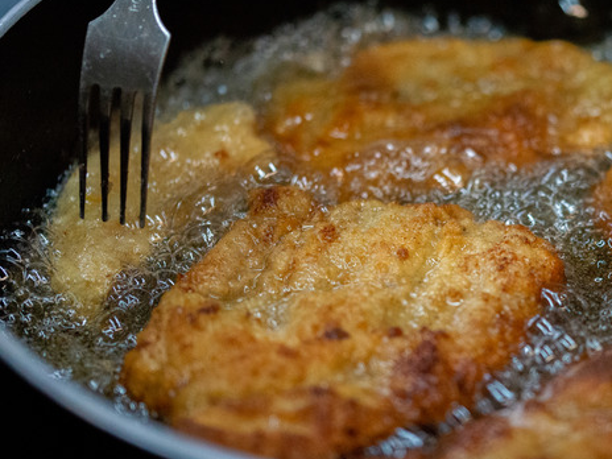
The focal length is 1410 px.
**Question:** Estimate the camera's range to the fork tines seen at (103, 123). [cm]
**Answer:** 44.0 cm

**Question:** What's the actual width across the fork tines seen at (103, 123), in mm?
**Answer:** 22 mm

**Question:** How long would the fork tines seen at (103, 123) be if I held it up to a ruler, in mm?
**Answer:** 42 mm

